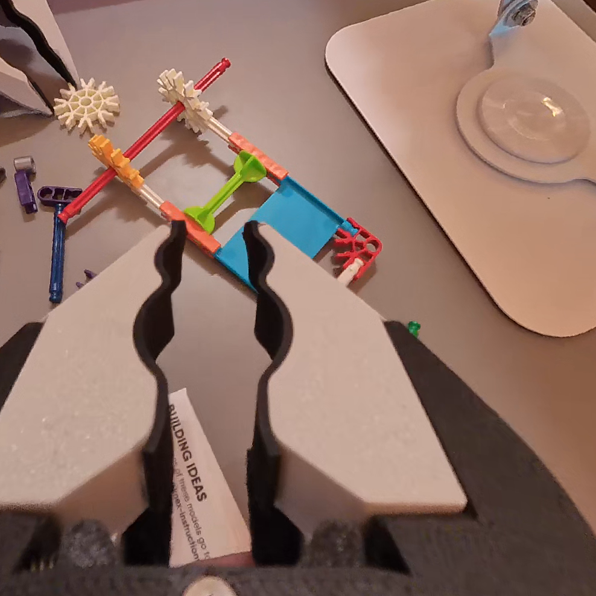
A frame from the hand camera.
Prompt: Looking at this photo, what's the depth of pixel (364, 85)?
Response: 30.4 cm

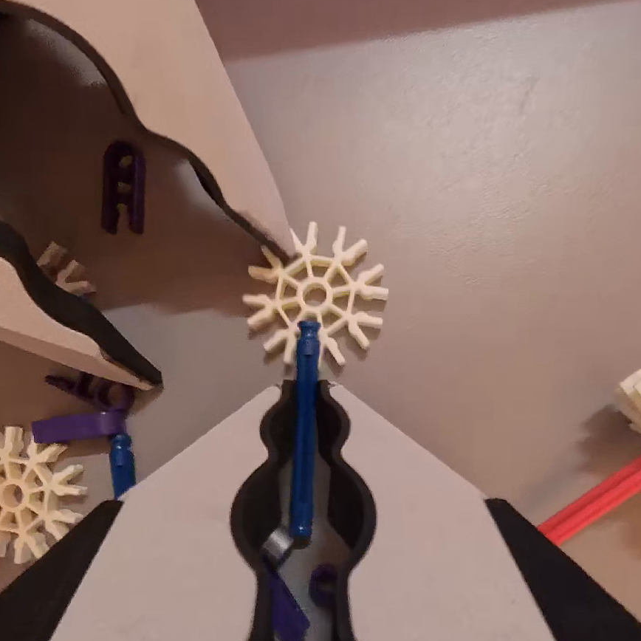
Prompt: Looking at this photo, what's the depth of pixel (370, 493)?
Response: 9.2 cm

